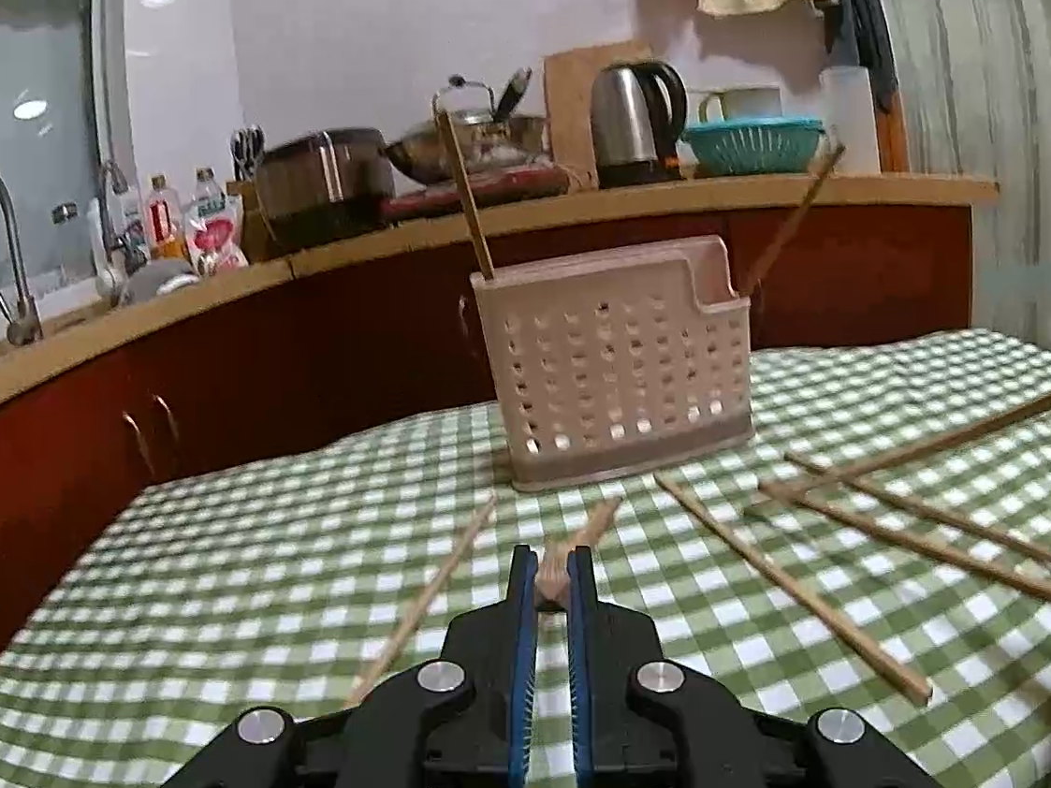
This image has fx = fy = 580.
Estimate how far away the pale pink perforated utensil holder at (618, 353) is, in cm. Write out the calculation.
Real size ≈ 17.7 cm
Edge pixels: (495, 383), (748, 337)
Size in pixels = √((748 - 495)² + (383 - 337)²) = 257 px
Distance = focal length · real size / size in pixels = 580 · 17.7 / 257 = 39.9 cm
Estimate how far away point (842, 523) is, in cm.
29.8
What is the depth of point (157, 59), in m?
1.037
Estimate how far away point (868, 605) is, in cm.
23.1
